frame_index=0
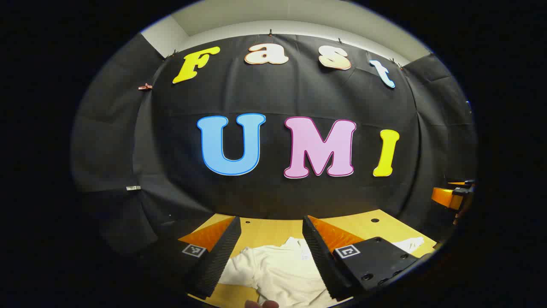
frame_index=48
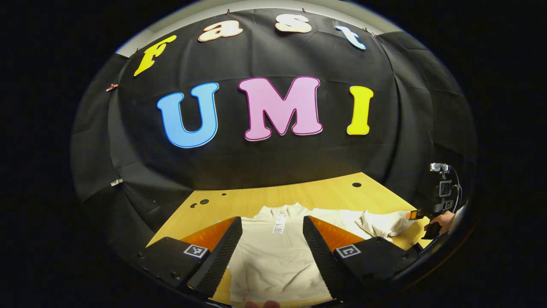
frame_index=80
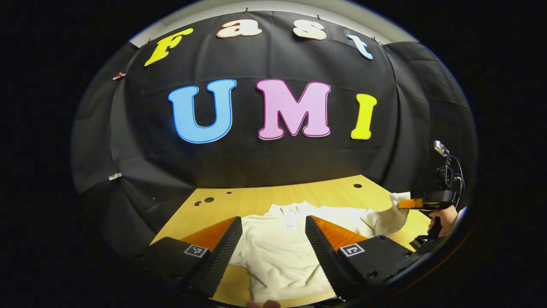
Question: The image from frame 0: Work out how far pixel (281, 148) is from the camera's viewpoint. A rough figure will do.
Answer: 25 inches

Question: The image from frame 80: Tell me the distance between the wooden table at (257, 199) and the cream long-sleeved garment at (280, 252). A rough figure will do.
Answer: 15 inches

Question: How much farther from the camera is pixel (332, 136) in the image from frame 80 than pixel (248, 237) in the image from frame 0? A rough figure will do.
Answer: 5 inches

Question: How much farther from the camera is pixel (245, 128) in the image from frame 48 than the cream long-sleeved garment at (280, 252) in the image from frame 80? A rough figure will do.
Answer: 12 inches

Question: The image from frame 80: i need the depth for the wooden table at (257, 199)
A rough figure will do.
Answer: 26 inches

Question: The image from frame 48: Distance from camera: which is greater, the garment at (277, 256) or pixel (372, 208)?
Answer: pixel (372, 208)

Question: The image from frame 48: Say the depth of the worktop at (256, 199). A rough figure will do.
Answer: 26 inches

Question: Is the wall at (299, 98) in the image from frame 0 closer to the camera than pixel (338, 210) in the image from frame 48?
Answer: no

